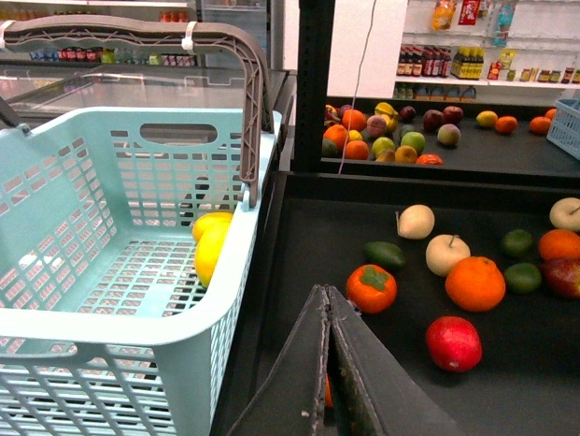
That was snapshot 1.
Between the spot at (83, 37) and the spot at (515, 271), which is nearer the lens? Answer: The spot at (83, 37)
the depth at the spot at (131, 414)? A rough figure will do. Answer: 26 cm
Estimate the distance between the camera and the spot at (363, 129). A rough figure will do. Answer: 141 cm
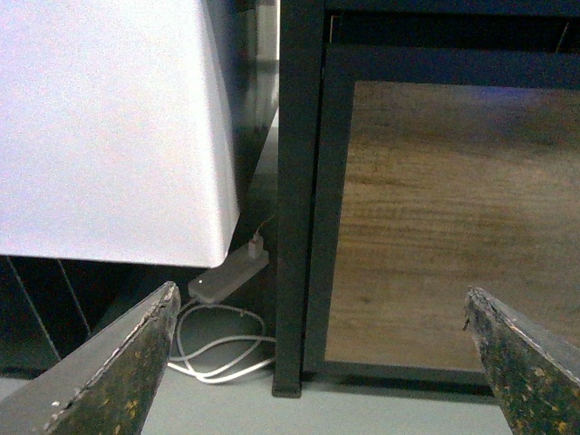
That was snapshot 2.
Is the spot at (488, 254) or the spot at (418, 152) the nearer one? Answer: The spot at (418, 152)
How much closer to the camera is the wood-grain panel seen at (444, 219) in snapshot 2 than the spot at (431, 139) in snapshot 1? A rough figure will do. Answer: 101 cm
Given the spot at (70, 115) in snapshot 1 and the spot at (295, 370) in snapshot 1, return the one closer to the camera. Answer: The spot at (295, 370) in snapshot 1
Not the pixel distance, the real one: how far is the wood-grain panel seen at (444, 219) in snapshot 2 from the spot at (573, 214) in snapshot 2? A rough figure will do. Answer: 14 cm
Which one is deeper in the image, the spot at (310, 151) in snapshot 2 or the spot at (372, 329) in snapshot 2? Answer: The spot at (372, 329) in snapshot 2
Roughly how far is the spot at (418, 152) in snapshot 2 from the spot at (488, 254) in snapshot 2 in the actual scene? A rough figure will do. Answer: 17 cm
